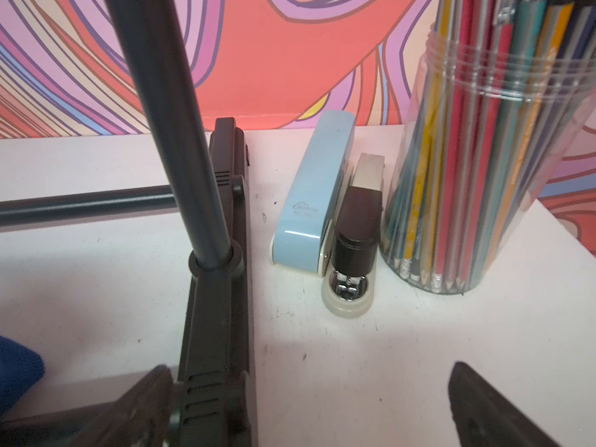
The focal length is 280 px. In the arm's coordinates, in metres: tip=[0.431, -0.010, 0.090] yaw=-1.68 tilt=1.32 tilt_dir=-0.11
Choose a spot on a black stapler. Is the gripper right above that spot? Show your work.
Black stapler: pixel (355, 226)
Where the gripper would land: (309, 446)
Offset right in the image ≈ 0.026 m
Offset up in the image ≈ 0.095 m
Image right, in the arm's axes = (cos(yaw), sin(yaw)) = (cos(-1.68), sin(-1.68)) = (-0.109, -0.994)
Image up, in the arm's axes = (-sin(yaw), cos(yaw)) = (0.994, -0.109)
Move = offset right × image right + offset up × image up = 0.026 × (-0.109, -0.994) + 0.095 × (0.994, -0.109) = (0.092, -0.036) m
Goal = tip + move = (0.431, -0.010) + (0.092, -0.036) = (0.523, -0.046) m
Length of the move = √(0.092² + (-0.036)²) = 0.099 m
Lined up (within 0.02 m)? 0.099 ≥ 0.02, so no
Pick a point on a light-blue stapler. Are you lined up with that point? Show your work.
Light-blue stapler: pixel (317, 192)
Where the gripper would land: (309, 446)
Offset right in the image ≈ 0.002 m
Offset up in the image ≈ 0.132 m
Image right, in the arm's axes = (cos(yaw), sin(yaw)) = (cos(-1.68), sin(-1.68)) = (-0.109, -0.994)
Image up, in the arm's axes = (-sin(yaw), cos(yaw)) = (0.994, -0.109)
Move = offset right × image right + offset up × image up = 0.002 × (-0.109, -0.994) + 0.132 × (0.994, -0.109) = (0.131, -0.016) m
Goal = tip + move = (0.431, -0.010) + (0.131, -0.016) = (0.562, -0.026) m
Length of the move = √(0.131² + (-0.016)²) = 0.132 m
Lined up (within 0.02 m)? 0.132 ≥ 0.02, so no
